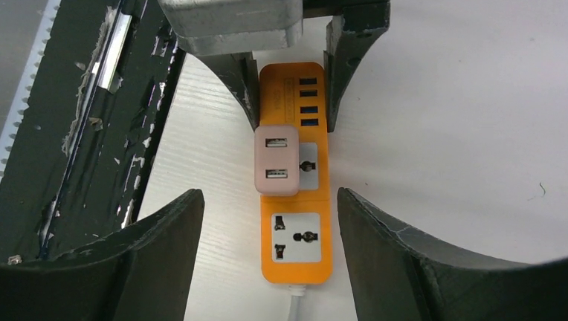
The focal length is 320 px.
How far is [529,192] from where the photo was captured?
0.257m

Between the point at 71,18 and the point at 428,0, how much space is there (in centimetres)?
31.3

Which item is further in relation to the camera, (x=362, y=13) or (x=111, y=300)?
(x=362, y=13)

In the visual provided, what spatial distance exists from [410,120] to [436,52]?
6.3 cm

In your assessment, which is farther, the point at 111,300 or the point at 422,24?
the point at 422,24

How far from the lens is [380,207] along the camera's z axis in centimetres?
25.6

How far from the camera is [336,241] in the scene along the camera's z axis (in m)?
0.253

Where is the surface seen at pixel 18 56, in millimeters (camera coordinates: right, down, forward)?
(-233, -91, 269)

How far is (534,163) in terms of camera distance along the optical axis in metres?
0.260

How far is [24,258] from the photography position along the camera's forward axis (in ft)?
0.805

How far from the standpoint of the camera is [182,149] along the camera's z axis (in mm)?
262

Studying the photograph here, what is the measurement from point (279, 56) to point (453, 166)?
6.58 inches

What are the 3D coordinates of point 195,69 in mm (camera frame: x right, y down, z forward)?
(-75, -78, 271)

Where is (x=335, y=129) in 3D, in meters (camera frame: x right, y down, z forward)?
(0.042, -0.025, 0.264)

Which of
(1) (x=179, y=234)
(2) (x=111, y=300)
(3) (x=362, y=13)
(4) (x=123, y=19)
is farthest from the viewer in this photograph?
(4) (x=123, y=19)

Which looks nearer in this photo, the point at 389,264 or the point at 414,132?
the point at 389,264

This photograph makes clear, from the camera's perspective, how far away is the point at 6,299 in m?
0.043

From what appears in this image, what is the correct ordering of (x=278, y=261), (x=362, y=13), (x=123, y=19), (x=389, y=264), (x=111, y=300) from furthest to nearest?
1. (x=123, y=19)
2. (x=278, y=261)
3. (x=362, y=13)
4. (x=389, y=264)
5. (x=111, y=300)

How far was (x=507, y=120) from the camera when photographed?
0.265 m

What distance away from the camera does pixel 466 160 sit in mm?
260

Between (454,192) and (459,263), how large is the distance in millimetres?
215

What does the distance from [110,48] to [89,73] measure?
2.8 centimetres

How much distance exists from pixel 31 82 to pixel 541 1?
44.1cm
